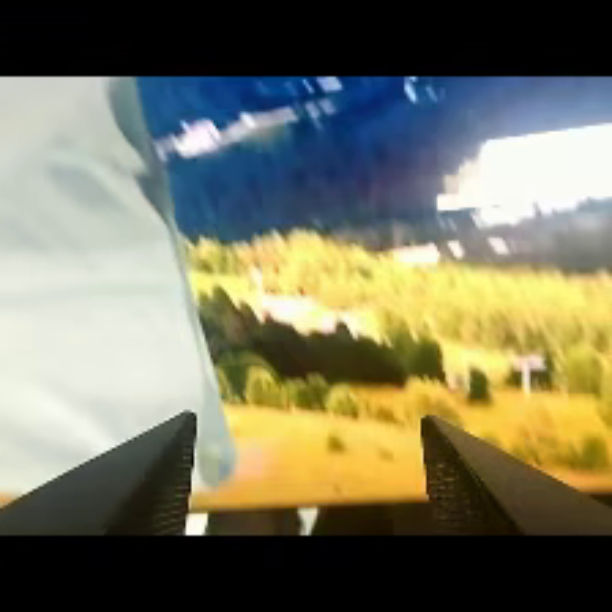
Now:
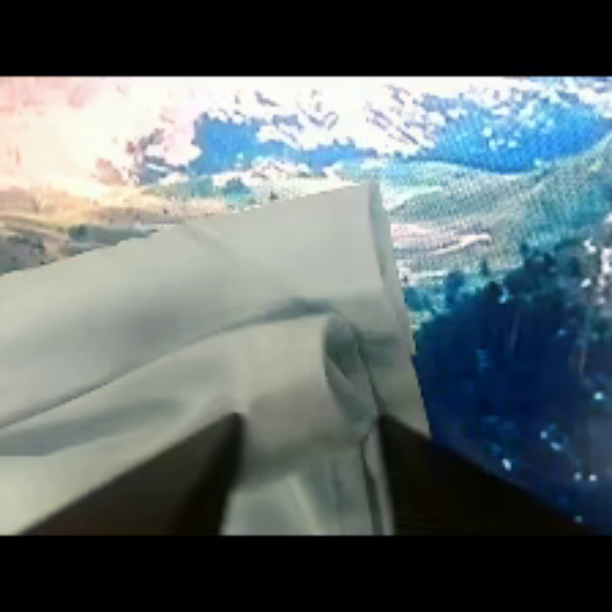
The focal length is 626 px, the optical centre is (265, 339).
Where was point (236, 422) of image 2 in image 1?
on the gripper
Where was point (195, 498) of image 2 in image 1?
on the gripper
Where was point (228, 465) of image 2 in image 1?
on the gripper
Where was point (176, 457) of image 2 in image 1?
on the gripper
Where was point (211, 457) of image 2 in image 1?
on the gripper
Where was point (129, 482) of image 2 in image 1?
on the gripper
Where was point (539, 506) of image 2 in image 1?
on the gripper
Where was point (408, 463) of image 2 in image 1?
on the gripper
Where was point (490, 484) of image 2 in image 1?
on the gripper
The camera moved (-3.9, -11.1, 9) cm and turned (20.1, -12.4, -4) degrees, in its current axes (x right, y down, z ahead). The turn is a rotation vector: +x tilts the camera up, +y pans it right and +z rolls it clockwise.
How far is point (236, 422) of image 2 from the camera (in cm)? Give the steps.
Same point in image 1: it moves with the camera, so can't triangulate
Estimated depth: about 16.0 cm
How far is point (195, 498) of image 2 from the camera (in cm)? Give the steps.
Same point in image 1: it moves with the camera, so can't triangulate
Estimated depth: about 12.1 cm
